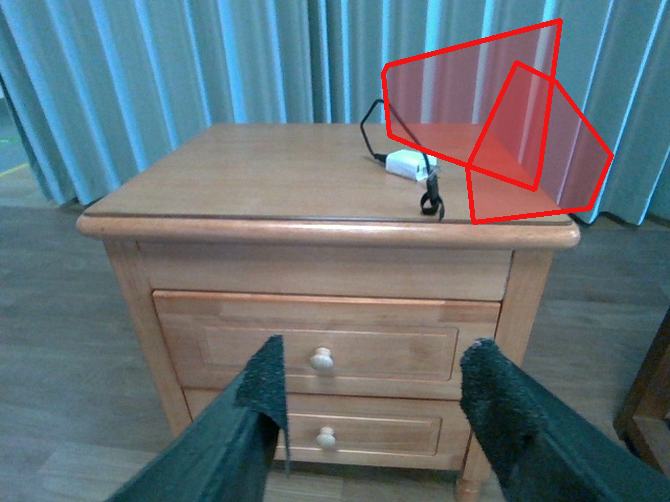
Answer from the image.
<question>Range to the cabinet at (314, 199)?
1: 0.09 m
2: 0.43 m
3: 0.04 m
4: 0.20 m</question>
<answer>2: 0.43 m</answer>
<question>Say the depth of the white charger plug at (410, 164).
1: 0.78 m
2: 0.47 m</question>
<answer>2: 0.47 m</answer>
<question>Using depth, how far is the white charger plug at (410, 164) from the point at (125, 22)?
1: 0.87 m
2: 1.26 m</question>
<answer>2: 1.26 m</answer>
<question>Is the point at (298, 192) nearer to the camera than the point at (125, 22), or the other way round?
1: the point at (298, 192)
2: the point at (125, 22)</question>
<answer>1: the point at (298, 192)</answer>
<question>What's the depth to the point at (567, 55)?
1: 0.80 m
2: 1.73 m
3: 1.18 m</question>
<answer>3: 1.18 m</answer>
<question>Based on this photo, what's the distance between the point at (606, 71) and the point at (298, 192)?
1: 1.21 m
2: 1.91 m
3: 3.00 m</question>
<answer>1: 1.21 m</answer>
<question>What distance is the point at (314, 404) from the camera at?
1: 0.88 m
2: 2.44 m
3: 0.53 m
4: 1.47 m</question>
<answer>3: 0.53 m</answer>
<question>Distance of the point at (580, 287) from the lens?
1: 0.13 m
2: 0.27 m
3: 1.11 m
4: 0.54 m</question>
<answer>3: 1.11 m</answer>
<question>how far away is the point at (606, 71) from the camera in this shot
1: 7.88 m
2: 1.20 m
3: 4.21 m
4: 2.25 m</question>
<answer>2: 1.20 m</answer>
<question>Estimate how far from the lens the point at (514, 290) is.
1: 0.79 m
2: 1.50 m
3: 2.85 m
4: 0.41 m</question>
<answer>4: 0.41 m</answer>
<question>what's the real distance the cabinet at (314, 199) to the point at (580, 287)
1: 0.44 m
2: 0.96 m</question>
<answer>2: 0.96 m</answer>
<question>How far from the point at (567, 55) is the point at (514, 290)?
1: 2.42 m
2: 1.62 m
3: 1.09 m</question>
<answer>3: 1.09 m</answer>
